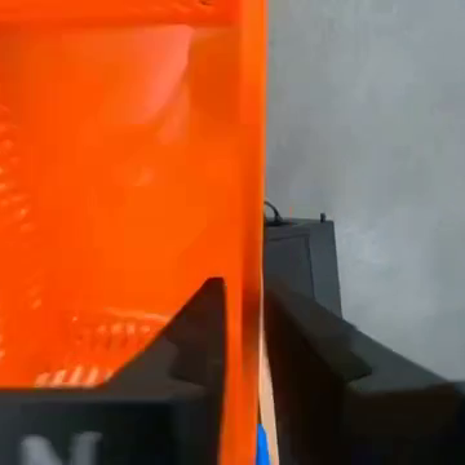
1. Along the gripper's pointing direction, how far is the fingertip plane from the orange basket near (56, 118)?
108 mm.
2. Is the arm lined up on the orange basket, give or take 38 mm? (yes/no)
No.
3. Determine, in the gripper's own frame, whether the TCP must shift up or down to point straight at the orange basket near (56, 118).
Up.
